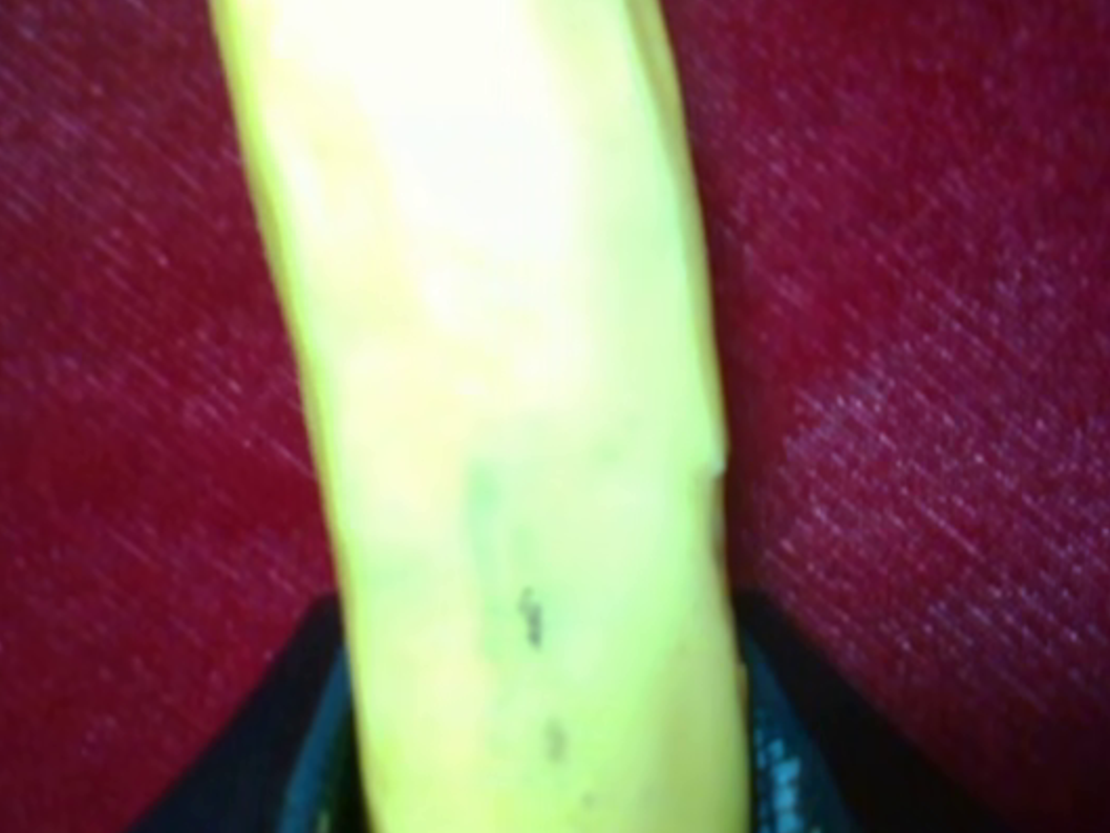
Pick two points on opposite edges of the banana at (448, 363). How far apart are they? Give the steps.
Real size ≈ 3.2 cm
Edge pixels: (303, 392), (708, 312)
Size in pixels = √((708 − 303)² + (392 − 312)²) = 413 px
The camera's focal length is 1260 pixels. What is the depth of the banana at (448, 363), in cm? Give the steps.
Distance from the camera = focal length × real size ÷ size in pixels = 1260 × 3.2 ÷ 413 = 9.8 cm
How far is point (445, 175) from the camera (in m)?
0.092
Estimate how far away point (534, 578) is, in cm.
9.2
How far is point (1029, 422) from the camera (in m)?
0.125
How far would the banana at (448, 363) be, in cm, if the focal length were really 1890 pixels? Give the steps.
Distance from the camera = focal length × real size ÷ size in pixels = 1890 × 3.2 ÷ 413 = 14.6 cm
